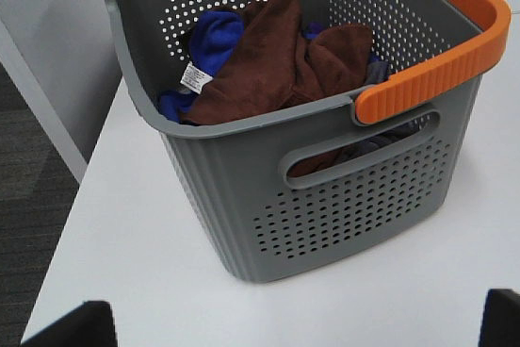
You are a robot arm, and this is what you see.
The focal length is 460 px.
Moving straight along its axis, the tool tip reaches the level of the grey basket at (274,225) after 22.7 cm.
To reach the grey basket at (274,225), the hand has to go left.
